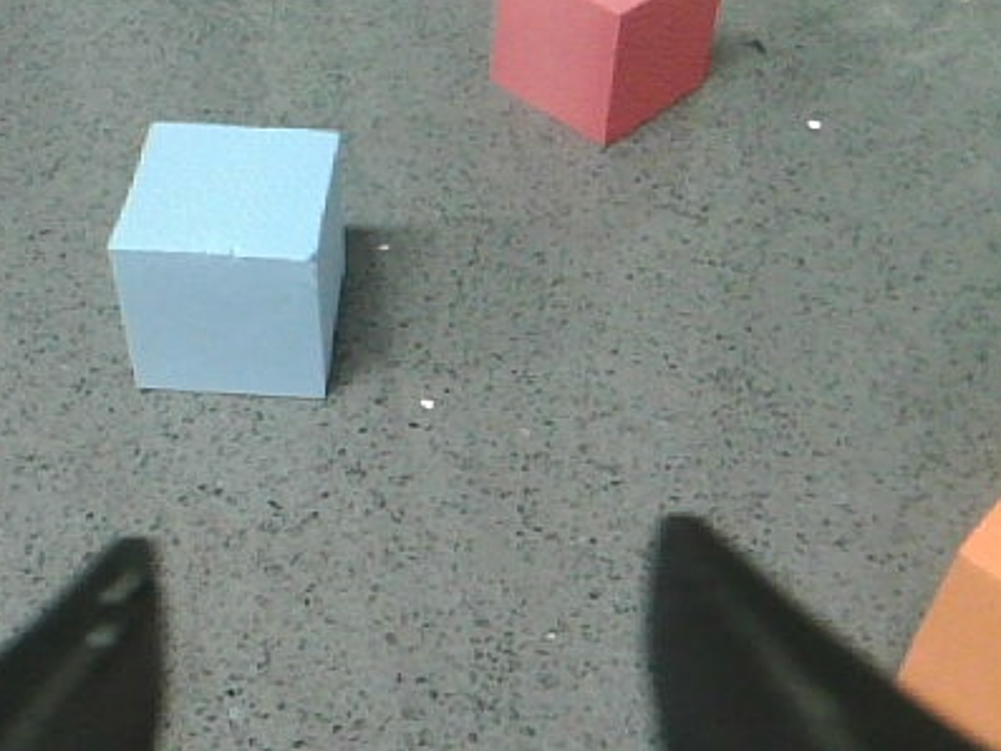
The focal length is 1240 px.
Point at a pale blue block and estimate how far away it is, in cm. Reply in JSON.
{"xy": [225, 235], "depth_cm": 35.1}
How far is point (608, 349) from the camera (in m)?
0.40
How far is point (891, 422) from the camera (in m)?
0.38
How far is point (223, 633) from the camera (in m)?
0.33
